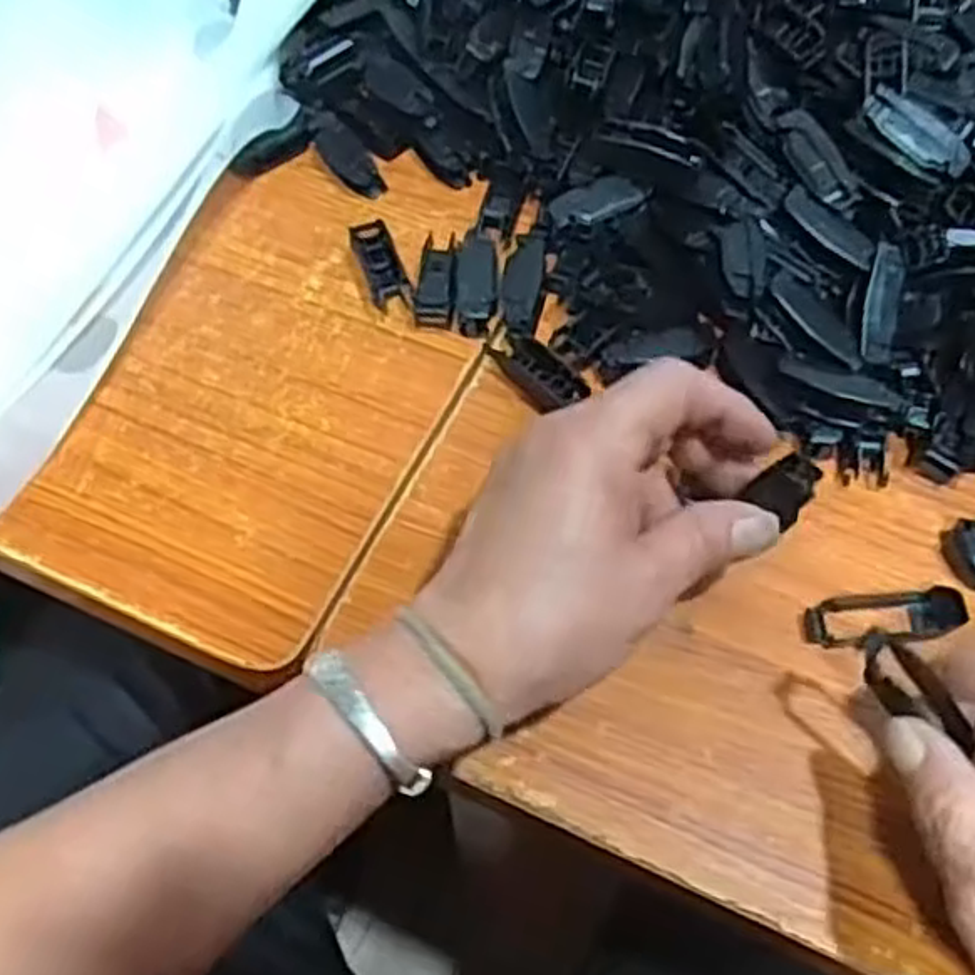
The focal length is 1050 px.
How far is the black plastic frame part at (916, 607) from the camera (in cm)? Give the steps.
Edge pixels: (800, 626), (968, 608)
Physical span ≈ 6.3 cm
Span in the image = √((968 - 800)² + (626 - 608)²) = 169 px
Depth = focal length × physical span / span in the image = 1050 × 6.3 / 169 = 39.1 cm
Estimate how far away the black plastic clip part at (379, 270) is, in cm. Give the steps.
Edge pixels: (353, 226), (384, 310)
Physical span ≈ 4.0 cm
Span in the image = √((384 - 353)² + (310 - 226)²) = 90 px
Depth = focal length × physical span / span in the image = 1050 × 4.0 / 90 = 46.7 cm
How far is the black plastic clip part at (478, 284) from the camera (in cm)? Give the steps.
Edge pixels: (477, 230), (474, 337)
Physical span ≈ 4.7 cm
Span in the image = √((477 - 474)² + (337 - 230)²) = 107 px
Depth = focal length × physical span / span in the image = 1050 × 4.7 / 107 = 46.1 cm
